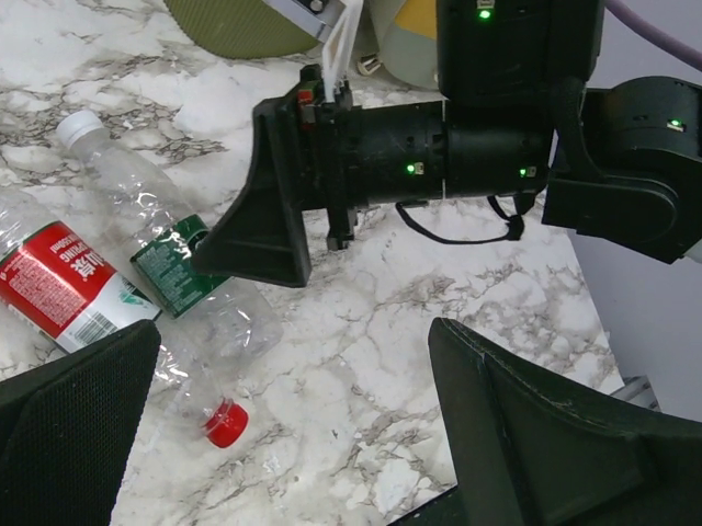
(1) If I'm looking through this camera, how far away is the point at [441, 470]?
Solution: around 19.2 inches
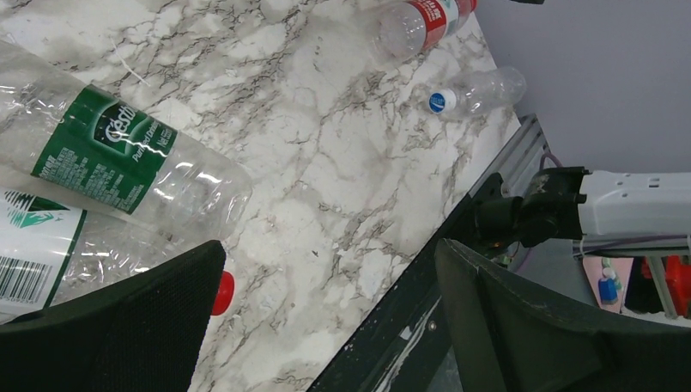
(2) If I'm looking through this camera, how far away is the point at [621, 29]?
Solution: around 22.5 inches
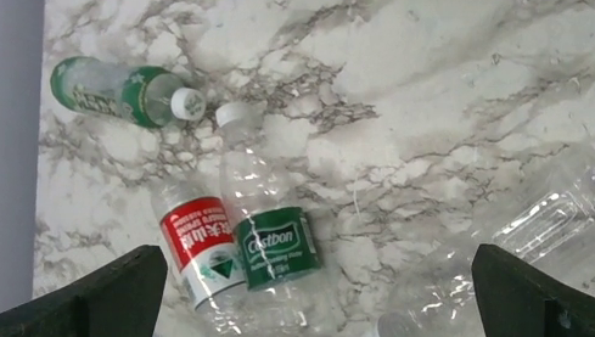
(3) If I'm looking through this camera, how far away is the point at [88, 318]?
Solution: around 4.2 inches
